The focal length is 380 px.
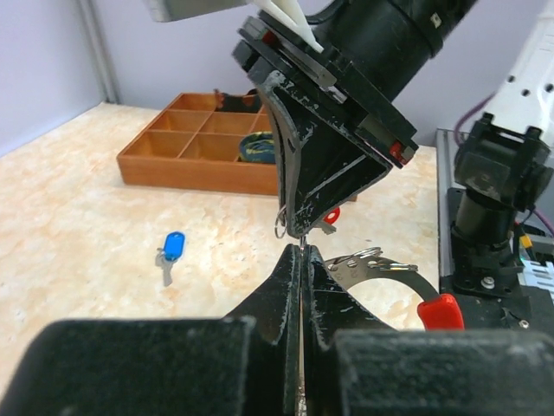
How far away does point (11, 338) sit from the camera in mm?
371

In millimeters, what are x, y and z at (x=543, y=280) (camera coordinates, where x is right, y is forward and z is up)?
(299, 396, -81)

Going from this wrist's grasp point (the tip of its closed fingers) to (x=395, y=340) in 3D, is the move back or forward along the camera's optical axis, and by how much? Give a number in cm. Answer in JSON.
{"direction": "back", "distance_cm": 11.7}

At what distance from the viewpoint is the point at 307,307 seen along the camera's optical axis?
8.7cm

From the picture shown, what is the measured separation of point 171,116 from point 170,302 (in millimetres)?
388

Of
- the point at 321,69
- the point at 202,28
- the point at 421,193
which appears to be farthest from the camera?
the point at 202,28

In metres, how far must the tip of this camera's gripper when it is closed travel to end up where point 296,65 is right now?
0.086

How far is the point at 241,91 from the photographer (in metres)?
0.785

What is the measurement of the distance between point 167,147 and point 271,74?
491mm

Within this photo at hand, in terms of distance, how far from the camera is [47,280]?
1.404 feet

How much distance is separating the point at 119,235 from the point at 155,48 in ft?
1.572

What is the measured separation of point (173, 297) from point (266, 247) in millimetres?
121

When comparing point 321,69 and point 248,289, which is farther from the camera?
point 248,289

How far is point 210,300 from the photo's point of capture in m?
0.398

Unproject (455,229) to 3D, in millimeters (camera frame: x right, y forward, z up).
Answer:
(222, 449, -26)

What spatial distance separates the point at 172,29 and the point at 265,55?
676mm

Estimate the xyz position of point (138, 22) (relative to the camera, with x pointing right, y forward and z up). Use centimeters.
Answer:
(-27.6, 76.8, 37.4)

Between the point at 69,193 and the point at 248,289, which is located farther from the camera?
the point at 69,193

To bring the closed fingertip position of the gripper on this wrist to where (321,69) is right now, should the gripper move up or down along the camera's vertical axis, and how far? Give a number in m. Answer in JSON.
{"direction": "up", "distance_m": 0.077}

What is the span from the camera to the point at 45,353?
3.4 cm

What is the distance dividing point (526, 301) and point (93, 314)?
44.7 cm

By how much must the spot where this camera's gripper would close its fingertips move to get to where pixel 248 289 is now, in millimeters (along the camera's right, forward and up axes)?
(-40, 259, -69)

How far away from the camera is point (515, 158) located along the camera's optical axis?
347 millimetres

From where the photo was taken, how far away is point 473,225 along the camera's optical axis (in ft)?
1.384

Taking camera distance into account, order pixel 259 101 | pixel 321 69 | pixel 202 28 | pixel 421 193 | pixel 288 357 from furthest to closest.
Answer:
pixel 202 28, pixel 259 101, pixel 421 193, pixel 321 69, pixel 288 357

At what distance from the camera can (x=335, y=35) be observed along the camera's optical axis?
7.00 inches

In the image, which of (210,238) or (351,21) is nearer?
(351,21)
